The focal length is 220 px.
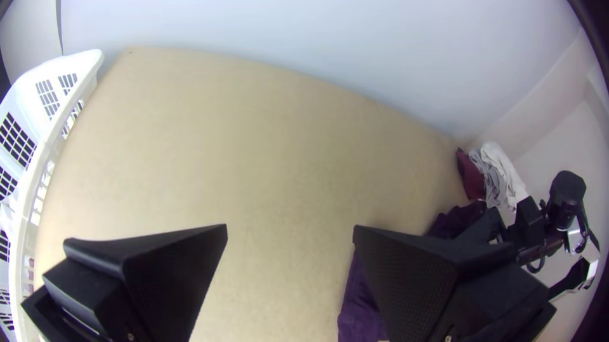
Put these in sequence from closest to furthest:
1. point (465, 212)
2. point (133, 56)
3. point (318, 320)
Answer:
point (318, 320) → point (133, 56) → point (465, 212)

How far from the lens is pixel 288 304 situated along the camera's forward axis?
22.4 cm

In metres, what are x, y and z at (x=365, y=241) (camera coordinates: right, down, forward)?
(0.037, 0.032, 0.097)

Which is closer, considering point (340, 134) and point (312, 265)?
point (312, 265)

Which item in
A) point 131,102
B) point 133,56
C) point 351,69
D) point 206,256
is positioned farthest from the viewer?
point 351,69

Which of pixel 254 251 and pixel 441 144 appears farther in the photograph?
pixel 441 144

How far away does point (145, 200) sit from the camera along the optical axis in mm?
217

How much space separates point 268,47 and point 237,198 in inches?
16.98

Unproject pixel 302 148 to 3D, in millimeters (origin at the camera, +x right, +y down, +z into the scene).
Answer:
(21, -42, 346)

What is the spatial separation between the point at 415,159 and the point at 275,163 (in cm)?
37.0

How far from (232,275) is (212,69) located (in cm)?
35.4

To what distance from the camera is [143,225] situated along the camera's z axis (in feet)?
0.67

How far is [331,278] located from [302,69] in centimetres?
53.4

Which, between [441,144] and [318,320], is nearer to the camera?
[318,320]

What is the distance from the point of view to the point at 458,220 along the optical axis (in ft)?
1.29

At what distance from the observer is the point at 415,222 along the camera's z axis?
1.224 feet

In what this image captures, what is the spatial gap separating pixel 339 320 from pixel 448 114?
91.5 centimetres

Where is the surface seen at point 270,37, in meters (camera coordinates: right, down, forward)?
(-0.047, -0.349, 0.475)

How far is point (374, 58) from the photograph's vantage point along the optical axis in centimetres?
53.5

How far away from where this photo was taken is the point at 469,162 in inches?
21.78

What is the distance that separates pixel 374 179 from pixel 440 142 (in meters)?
0.45

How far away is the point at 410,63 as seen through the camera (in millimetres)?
536

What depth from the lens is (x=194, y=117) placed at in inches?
11.72
